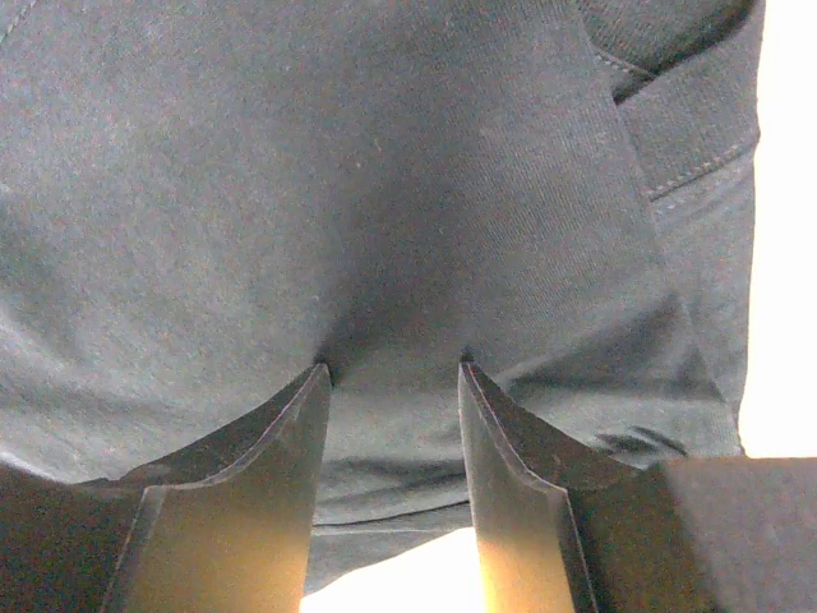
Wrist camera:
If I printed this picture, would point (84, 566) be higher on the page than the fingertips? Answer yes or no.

no

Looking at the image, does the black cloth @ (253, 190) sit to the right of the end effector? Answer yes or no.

no

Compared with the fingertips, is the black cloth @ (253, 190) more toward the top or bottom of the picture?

top

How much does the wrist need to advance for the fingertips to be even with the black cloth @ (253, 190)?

1.5 centimeters

